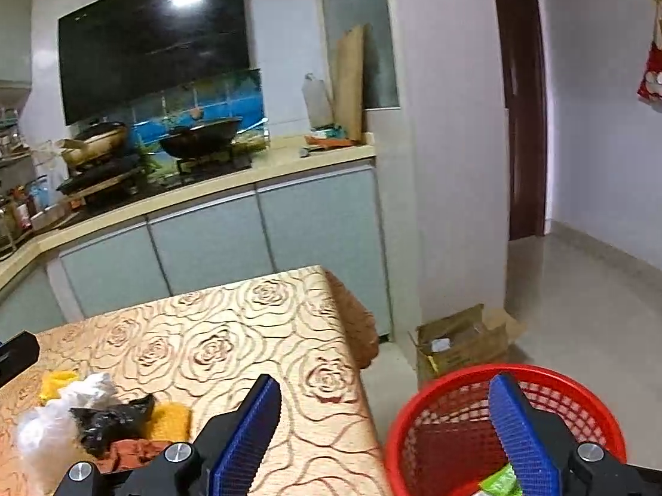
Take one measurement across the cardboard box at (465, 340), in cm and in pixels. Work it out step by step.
Actual span ≈ 34.5 cm
Edges: (417, 356), (520, 323)
Apparent span = √((520 - 417)² + (356 - 323)²) = 108 px
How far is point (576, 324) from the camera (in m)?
1.445
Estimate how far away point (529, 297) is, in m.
1.672
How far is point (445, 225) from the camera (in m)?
1.020
